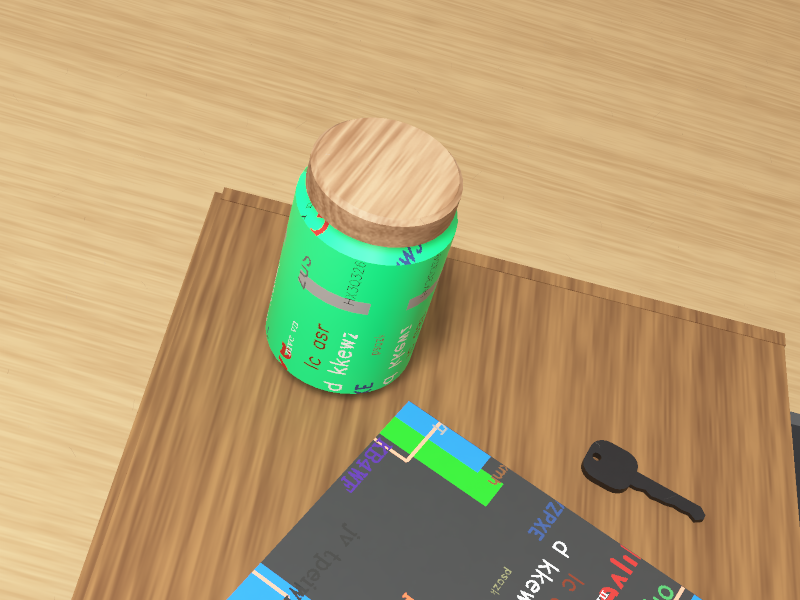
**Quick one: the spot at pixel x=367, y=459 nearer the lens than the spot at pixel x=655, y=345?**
yes

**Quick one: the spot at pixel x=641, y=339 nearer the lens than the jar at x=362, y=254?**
no

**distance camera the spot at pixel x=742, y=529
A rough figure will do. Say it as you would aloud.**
fifty-five centimetres

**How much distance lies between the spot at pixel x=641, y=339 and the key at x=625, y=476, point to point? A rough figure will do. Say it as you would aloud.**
eight centimetres

